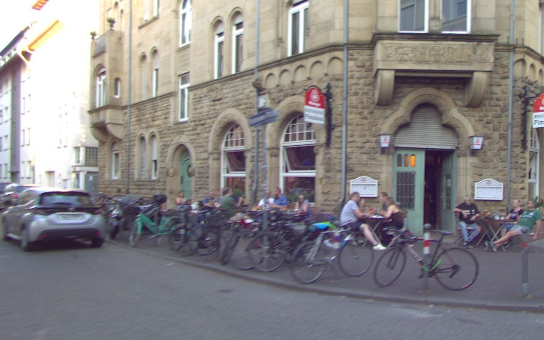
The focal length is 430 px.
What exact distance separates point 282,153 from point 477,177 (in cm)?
609

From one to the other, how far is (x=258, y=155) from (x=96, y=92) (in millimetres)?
14438

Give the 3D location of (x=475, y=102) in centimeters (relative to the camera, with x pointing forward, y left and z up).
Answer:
(1139, -554, 177)

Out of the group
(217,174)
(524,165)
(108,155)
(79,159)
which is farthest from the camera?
(79,159)

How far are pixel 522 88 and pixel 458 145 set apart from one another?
2.30m

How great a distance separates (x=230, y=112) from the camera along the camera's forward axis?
16.1 meters

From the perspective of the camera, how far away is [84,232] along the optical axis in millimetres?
10834

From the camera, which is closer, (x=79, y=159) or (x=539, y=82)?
(x=539, y=82)

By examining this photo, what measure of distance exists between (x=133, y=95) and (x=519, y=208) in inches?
737

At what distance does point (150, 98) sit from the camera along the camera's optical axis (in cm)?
2102

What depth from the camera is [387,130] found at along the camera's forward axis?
1178 cm

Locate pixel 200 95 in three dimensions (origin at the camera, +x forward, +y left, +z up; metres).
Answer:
(17.68, 2.82, 2.84)

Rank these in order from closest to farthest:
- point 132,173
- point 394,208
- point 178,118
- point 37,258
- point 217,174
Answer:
point 37,258 → point 394,208 → point 217,174 → point 178,118 → point 132,173

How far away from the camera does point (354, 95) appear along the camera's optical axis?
11.9 metres

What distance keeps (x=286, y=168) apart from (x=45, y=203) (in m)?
7.15

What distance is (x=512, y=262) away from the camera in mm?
8495

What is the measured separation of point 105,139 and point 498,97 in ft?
69.0

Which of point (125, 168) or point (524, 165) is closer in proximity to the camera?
point (524, 165)

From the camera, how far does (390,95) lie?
11.5 meters

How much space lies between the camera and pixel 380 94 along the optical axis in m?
11.5

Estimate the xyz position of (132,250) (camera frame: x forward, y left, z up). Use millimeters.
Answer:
(10892, 3398, -1909)

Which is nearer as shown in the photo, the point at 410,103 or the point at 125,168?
the point at 410,103

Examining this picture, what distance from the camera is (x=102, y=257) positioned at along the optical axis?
9.81 meters
